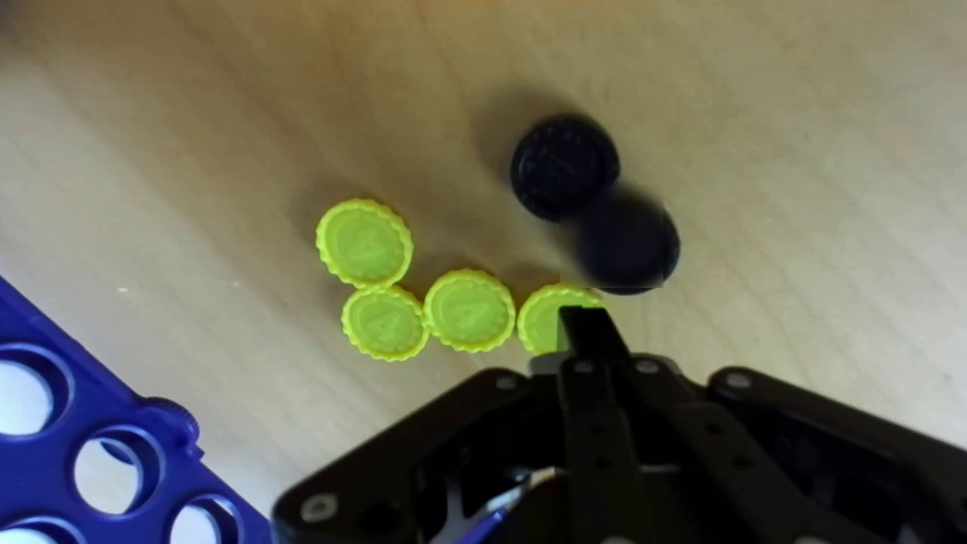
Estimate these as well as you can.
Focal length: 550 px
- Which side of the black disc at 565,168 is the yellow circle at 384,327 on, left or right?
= left
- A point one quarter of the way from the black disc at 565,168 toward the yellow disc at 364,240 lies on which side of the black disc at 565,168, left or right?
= left
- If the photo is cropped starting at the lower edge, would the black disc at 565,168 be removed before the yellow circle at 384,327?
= no
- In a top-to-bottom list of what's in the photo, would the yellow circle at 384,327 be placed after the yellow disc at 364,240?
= yes
